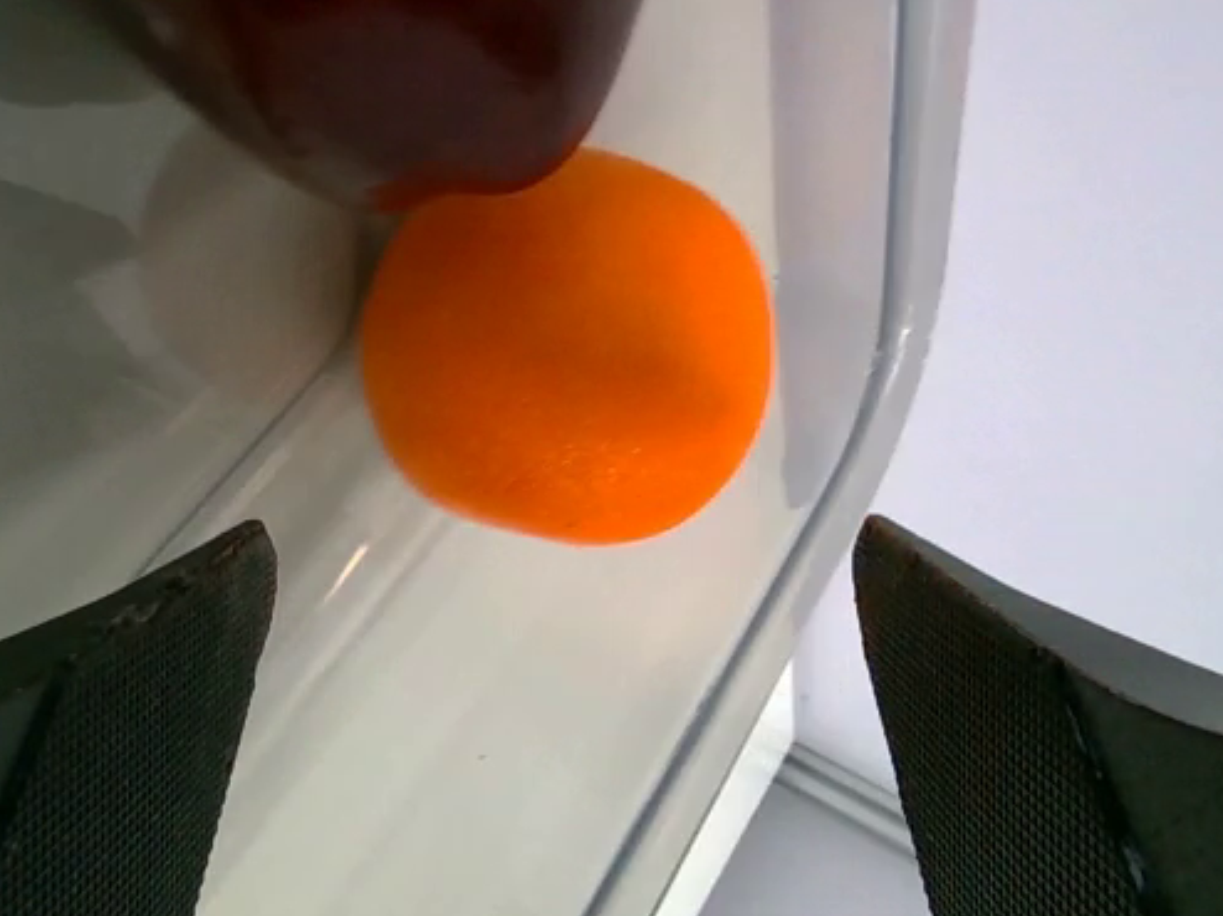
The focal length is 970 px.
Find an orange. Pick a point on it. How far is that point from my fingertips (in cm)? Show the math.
Where the fingertips would meet: at (556, 524), depth ≈ 14.9 cm
Orange: at (565, 332), depth ≈ 15.1 cm
Forward = object depth - fingertip depth = 15.1 - 14.9 = 0.2 cm
Right of the fingertips ≈ 0.1 cm
Down from the fingertips ≈ -3.0 cm
Total distance = √(forward² + right² + down²) = √(0.2² + 0.1² + (-3.0)²) = 3.0 cm
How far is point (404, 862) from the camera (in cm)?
28.3
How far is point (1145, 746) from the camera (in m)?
0.074
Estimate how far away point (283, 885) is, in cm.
23.5
